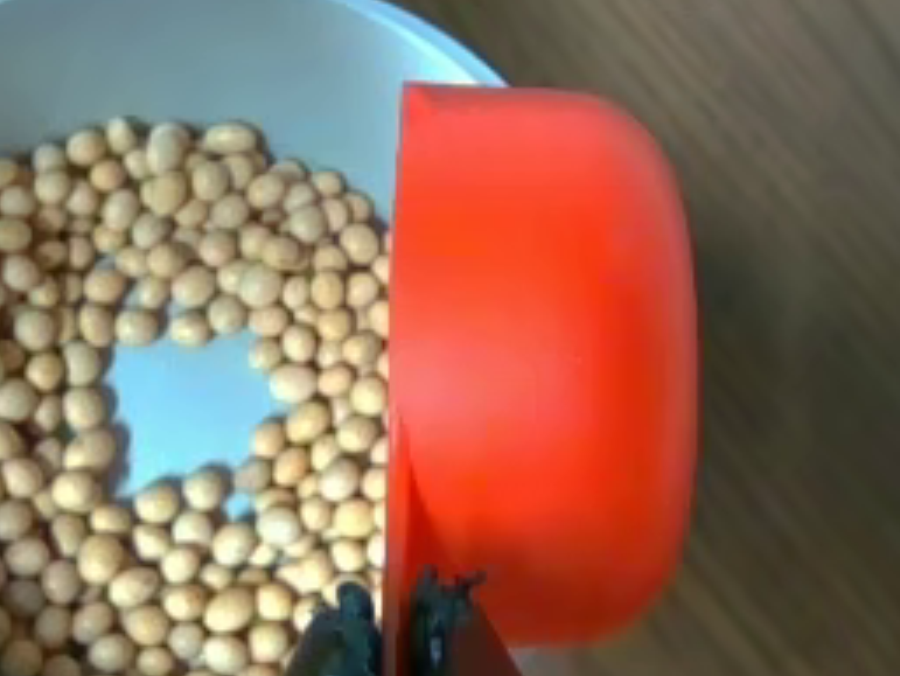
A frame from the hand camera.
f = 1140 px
How wide must the gripper open to fit around the scoop at (x=541, y=264) in inches? Tell me briefly. -> Close to 1.1 inches.
Compute the real length of the scoop at (x=541, y=264). I need it in inches. Answer in a sentence. -> I make the scoop at (x=541, y=264) about 2.2 inches.
For the log: distance between the bowl at (x=190, y=40) and the scoop at (x=541, y=264) in inches? Tell me briefly. -> Just about 3.7 inches.
How far off is the scoop at (x=541, y=264) from whoever took this picture in inches? Tell me briefly. -> Roughly 4.1 inches.
